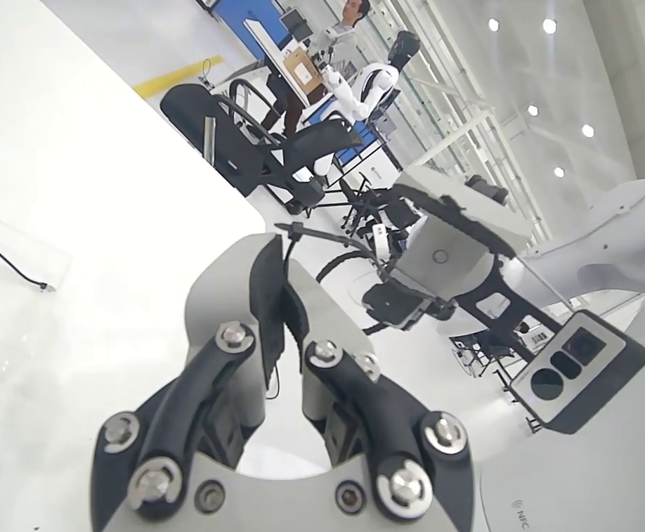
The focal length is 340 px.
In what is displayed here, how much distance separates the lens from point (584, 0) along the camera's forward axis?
3.842 metres

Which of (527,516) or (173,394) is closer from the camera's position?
(173,394)

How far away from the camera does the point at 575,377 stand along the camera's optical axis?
0.632 ft

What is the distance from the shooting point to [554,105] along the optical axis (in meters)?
5.114

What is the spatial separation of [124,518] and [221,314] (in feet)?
0.155

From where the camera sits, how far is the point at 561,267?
44.1cm

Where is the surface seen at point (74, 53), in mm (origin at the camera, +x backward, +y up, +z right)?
(-480, 349, -403)

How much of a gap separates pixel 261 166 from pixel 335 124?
0.343 m

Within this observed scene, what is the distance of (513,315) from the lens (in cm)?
25.7

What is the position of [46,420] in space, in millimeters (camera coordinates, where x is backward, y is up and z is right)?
(-208, -109, -193)

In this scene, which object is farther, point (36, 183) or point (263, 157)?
point (263, 157)

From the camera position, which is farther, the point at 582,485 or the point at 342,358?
the point at 582,485

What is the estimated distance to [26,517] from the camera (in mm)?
171

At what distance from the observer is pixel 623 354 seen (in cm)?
18.1

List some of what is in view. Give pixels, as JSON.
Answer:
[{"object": "zip tie", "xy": [294, 232]}]

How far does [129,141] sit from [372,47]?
19.549 ft

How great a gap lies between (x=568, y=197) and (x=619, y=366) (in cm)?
705.3

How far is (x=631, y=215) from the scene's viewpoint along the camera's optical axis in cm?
40.7
